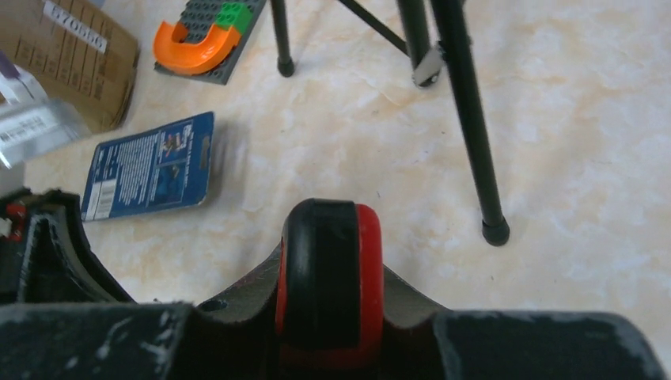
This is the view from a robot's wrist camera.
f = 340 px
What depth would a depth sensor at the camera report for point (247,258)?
around 13.2 inches
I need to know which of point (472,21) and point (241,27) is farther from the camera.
point (241,27)
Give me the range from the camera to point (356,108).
around 13.4 inches
